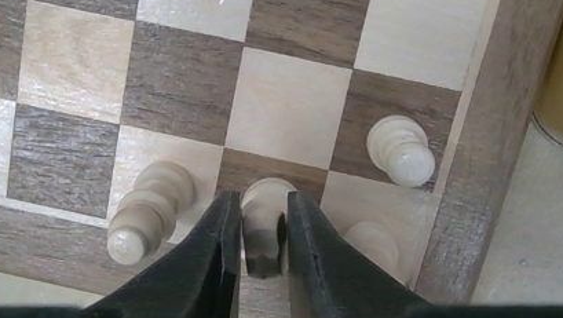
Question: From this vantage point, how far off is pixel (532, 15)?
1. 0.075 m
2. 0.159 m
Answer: 2

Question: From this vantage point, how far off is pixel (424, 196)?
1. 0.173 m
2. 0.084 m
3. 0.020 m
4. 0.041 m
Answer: 1

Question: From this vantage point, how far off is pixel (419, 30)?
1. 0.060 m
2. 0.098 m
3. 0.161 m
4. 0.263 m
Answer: 3

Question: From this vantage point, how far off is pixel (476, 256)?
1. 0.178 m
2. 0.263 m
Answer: 1

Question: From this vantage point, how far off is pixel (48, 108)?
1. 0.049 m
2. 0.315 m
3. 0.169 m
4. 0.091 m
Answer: 3

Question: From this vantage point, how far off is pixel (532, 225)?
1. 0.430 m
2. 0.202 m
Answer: 2

